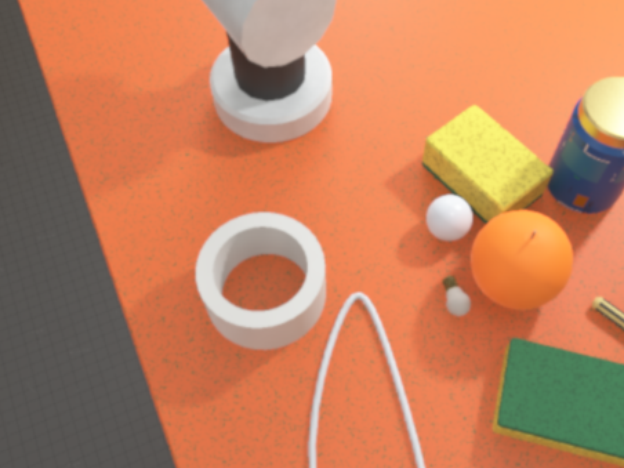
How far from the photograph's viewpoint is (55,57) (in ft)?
2.455

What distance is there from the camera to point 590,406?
1.715ft

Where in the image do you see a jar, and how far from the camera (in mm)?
[603,144], 551 mm

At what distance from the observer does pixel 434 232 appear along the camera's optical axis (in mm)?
608

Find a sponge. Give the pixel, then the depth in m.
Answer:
(576, 403), 0.524 m

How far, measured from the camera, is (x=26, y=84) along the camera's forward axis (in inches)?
68.10

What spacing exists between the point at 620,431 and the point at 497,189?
21.7 centimetres

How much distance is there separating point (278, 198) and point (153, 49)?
0.760ft

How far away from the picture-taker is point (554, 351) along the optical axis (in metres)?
0.545

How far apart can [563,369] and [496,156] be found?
7.66 inches

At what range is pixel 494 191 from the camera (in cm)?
60.1

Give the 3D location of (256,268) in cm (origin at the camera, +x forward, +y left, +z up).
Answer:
(61.8, 4.9, -3.0)

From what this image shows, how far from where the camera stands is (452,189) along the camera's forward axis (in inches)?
25.39

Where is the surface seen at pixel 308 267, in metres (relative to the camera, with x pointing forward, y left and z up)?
(0.563, 0.002, -0.026)

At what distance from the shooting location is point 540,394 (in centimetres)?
52.9
